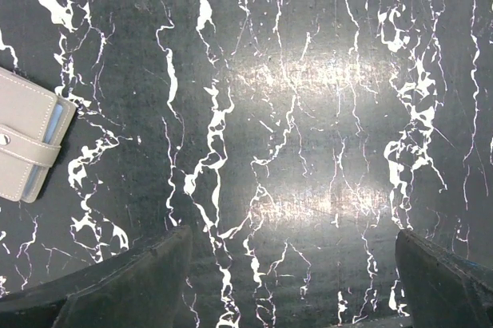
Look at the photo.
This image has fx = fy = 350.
| approach-axis distance from the jaw tips to the card holder near (17,116) | 157 mm |
| the card holder near (17,116) side-to-side offset from the gripper axis | 237 mm left |
